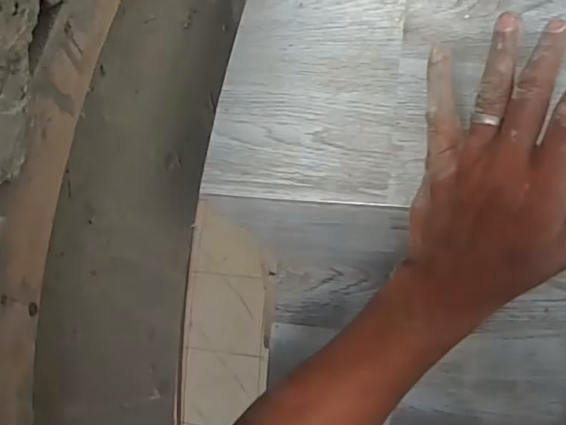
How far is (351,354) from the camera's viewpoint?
292mm

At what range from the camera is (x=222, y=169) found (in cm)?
32.8

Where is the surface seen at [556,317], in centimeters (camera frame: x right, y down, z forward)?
(24.6, 10.3, 43.0)

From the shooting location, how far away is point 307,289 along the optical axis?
502mm

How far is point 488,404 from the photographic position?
0.424 meters

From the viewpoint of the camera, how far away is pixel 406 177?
29.7 cm

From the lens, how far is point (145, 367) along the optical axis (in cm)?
33.9

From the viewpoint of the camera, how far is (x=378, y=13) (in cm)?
33.3

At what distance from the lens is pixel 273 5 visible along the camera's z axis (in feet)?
1.170

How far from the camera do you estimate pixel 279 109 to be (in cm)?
32.9

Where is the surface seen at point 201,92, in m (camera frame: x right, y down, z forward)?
(-0.070, -0.095, 0.421)
